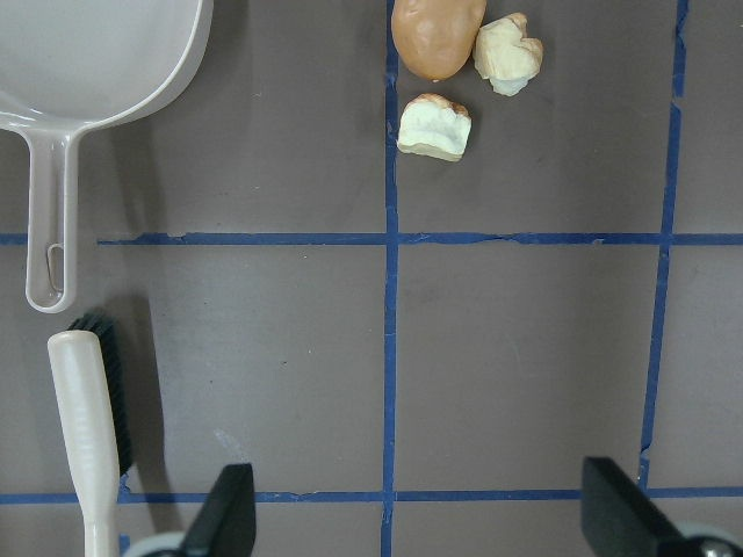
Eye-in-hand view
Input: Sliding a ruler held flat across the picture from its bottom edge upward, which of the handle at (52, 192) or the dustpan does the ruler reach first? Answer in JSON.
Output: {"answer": "the handle"}
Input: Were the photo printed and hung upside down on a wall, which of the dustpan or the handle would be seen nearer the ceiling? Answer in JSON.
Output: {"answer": "the handle"}
